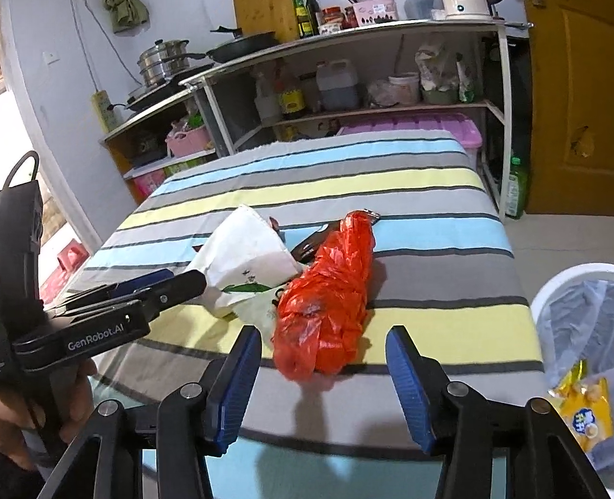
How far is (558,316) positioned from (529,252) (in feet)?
2.488

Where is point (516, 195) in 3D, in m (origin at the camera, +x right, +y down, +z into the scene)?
(0.753, -0.204, 0.858)

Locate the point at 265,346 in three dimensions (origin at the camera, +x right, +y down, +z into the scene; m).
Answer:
(-0.030, 0.068, 0.198)

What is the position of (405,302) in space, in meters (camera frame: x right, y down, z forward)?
(0.068, 0.036, 0.195)

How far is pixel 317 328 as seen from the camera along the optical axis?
14.7cm

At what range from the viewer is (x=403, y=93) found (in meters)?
0.987

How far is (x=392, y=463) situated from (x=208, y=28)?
1.696 meters

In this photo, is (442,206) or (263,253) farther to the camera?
(442,206)

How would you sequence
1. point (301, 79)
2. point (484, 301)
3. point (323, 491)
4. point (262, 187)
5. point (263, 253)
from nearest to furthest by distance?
point (323, 491), point (484, 301), point (263, 253), point (262, 187), point (301, 79)

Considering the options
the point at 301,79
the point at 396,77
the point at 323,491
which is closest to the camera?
the point at 323,491

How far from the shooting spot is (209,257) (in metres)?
0.221

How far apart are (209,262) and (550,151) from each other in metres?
1.119

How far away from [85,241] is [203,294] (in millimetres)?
1489

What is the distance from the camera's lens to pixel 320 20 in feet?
3.142

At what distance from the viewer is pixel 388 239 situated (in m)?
0.249

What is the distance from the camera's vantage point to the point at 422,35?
782 millimetres

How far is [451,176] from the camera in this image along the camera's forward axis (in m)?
0.303

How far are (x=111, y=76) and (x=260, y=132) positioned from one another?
3.086 feet

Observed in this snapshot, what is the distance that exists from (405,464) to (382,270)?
0.144m

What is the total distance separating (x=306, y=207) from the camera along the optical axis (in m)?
0.331

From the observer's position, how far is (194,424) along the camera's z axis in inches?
2.55

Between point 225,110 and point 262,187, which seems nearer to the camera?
point 262,187
